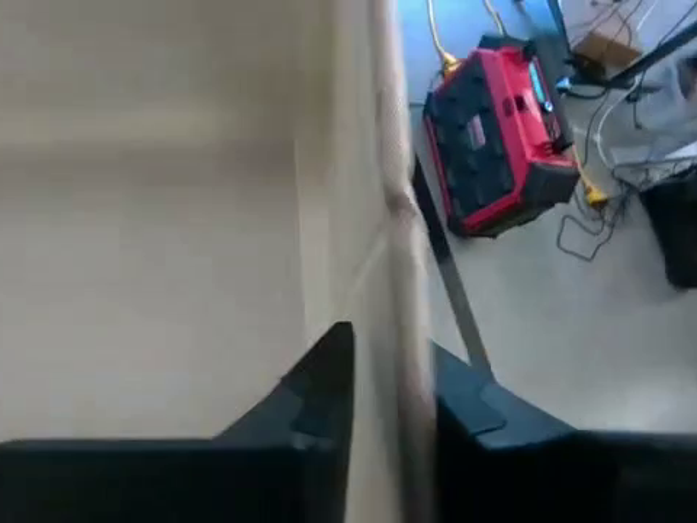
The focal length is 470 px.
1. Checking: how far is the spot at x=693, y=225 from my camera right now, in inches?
Its depth is about 69.3 inches.
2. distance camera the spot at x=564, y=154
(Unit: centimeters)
The camera is 115.6 centimeters from the spot at x=564, y=154.
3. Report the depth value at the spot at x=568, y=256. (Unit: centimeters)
Maybe 174.5 centimeters.
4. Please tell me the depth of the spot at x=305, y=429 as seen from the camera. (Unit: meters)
The depth is 0.059 meters.
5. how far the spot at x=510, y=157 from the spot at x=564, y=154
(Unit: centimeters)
12.3 centimeters
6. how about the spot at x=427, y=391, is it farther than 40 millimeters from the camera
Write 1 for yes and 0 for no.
1
